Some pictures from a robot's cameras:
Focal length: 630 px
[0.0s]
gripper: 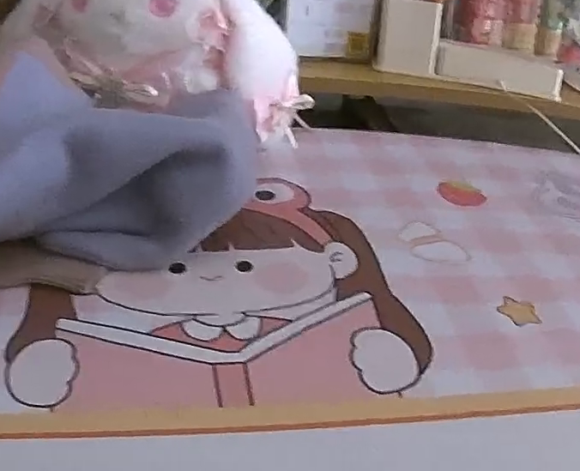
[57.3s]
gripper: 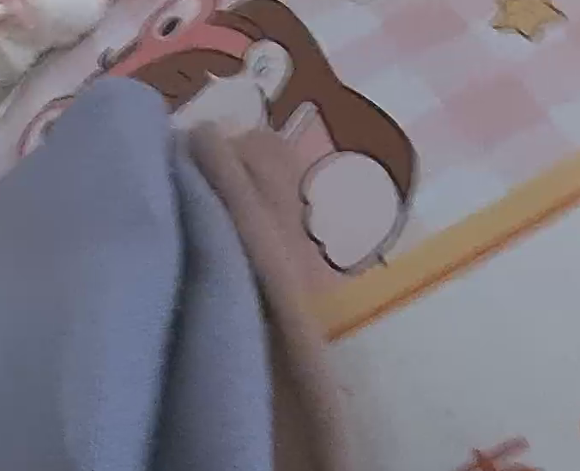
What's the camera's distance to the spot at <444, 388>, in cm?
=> roughly 16.3 cm
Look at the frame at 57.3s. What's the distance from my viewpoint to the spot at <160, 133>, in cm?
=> roughly 19.6 cm
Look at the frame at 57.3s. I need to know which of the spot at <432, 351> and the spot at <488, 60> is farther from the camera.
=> the spot at <488, 60>
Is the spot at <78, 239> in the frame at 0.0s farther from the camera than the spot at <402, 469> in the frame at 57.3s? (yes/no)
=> yes
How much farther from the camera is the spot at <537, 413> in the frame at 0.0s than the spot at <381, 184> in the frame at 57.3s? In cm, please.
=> 7.1 cm
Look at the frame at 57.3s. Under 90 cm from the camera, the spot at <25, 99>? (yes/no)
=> yes
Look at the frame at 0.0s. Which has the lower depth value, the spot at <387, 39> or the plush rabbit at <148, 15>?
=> the plush rabbit at <148, 15>
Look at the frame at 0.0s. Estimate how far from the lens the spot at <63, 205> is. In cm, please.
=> roughly 32.4 cm
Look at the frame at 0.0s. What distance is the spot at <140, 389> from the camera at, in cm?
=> roughly 26.8 cm
